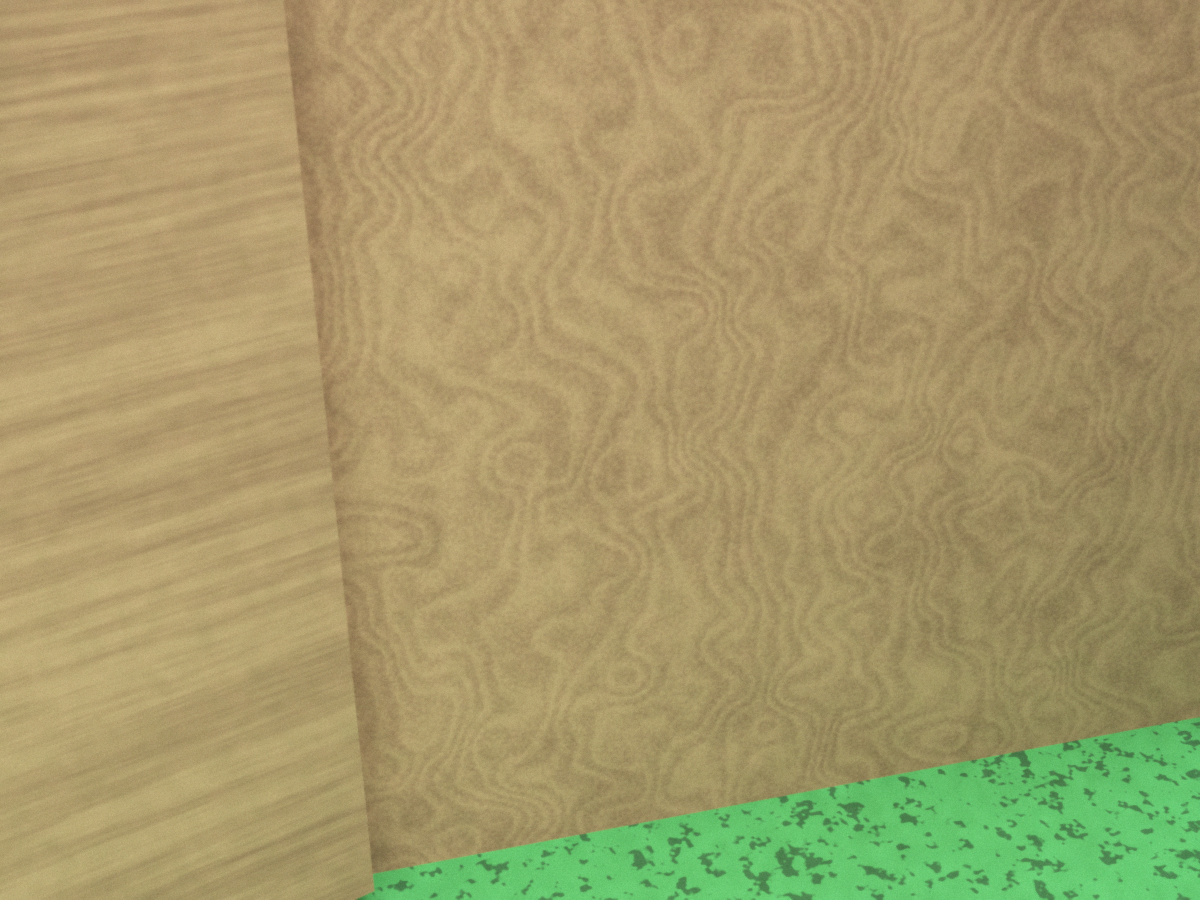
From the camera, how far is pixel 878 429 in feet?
1.327

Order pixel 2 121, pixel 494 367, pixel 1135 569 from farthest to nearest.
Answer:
1. pixel 1135 569
2. pixel 494 367
3. pixel 2 121

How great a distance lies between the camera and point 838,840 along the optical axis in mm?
434

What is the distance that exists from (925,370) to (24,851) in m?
0.234

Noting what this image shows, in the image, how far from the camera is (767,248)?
0.374 metres

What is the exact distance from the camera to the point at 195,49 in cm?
30.7

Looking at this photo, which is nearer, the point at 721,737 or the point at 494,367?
the point at 494,367

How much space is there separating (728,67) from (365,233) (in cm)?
8.6

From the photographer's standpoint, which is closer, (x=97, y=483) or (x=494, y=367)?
(x=97, y=483)

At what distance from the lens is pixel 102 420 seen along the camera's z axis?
324mm

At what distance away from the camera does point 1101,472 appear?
0.429 m

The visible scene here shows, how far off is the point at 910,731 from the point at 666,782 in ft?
0.231

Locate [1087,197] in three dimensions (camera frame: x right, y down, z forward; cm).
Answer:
(11.6, -6.0, 39.1)

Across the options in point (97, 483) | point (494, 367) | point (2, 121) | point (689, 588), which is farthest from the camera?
point (689, 588)

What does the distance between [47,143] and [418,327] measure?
92mm

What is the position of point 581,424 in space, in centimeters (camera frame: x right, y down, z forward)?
(-0.4, -0.6, 38.2)

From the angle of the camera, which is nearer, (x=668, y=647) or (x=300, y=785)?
(x=300, y=785)

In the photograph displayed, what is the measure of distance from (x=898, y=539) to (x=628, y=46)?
0.493 feet

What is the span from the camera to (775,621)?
42.3 centimetres

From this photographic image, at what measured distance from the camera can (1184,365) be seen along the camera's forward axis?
0.420 metres

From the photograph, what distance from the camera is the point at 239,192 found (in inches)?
12.70

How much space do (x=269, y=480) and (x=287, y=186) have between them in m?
0.064

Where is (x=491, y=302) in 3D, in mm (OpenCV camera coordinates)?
(-24, -33, 363)
